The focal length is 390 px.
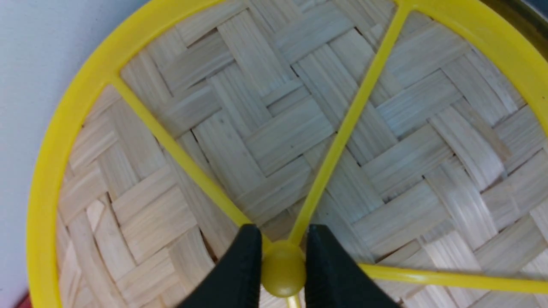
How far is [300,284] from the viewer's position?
0.11m

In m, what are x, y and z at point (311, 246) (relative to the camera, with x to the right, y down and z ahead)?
(0.010, 0.024, 0.104)

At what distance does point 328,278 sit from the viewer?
3.37 inches

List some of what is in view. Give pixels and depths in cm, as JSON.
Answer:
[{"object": "yellow knob", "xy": [284, 273], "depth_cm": 10.9}]

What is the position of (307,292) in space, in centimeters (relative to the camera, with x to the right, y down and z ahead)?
(0.9, 3.9, 11.1)

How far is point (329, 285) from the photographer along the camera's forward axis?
83 mm

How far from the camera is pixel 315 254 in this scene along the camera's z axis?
99mm

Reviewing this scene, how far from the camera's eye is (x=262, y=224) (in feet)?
0.43

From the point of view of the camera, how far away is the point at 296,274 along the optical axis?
0.11 metres

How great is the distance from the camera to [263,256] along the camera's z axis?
0.12 meters

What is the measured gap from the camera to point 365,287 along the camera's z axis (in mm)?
82
